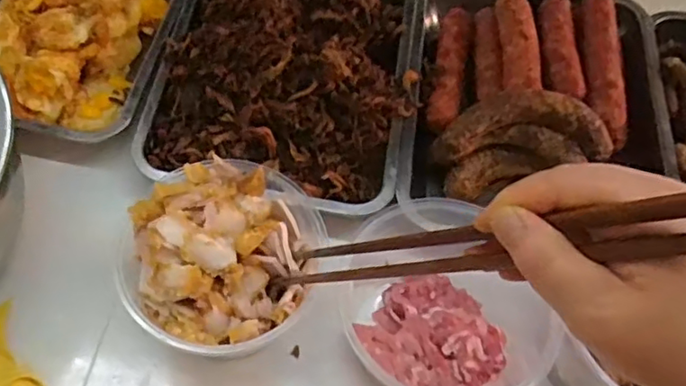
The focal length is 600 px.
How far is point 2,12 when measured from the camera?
0.679 m

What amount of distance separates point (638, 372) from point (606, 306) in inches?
1.42

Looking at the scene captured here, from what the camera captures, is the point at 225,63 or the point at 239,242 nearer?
the point at 239,242

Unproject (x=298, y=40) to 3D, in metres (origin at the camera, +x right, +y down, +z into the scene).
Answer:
(-0.051, -0.167, 0.663)

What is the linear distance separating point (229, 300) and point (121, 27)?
40.7 cm

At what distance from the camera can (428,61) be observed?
0.708 meters

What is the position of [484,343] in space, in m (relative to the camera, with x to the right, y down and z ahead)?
(0.112, 0.121, 0.499)

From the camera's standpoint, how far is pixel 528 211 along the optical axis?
264mm

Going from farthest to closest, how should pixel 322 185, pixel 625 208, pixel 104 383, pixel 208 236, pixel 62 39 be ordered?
pixel 62 39, pixel 322 185, pixel 104 383, pixel 208 236, pixel 625 208

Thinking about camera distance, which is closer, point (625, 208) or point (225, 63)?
point (625, 208)

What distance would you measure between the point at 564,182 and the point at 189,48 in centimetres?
49.1

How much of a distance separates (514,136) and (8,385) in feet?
1.697

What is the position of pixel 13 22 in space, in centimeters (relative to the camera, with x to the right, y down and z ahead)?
(-38.8, -20.1, 67.2)

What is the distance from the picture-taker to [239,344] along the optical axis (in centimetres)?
43.8

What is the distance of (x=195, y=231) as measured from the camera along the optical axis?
444mm

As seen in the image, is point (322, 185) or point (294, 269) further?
point (322, 185)

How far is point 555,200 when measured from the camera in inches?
10.30

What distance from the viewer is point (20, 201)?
53.8 centimetres

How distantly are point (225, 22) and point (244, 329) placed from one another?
1.214ft

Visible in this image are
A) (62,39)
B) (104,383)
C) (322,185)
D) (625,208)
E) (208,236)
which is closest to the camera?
(625,208)

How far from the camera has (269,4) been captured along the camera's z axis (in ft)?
2.206

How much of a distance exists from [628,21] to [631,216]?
598 mm

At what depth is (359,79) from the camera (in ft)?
2.039
